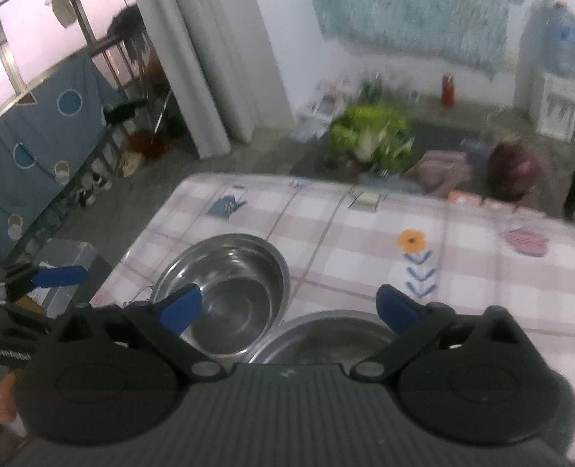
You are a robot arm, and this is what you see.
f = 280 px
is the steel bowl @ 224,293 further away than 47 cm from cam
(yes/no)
no
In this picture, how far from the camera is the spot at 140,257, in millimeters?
approx. 421 mm
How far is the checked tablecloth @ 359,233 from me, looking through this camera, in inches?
approx. 13.3 in
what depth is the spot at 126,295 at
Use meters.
approx. 0.372 m
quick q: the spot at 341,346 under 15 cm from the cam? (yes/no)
no
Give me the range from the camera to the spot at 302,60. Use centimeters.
approx. 150.9 cm
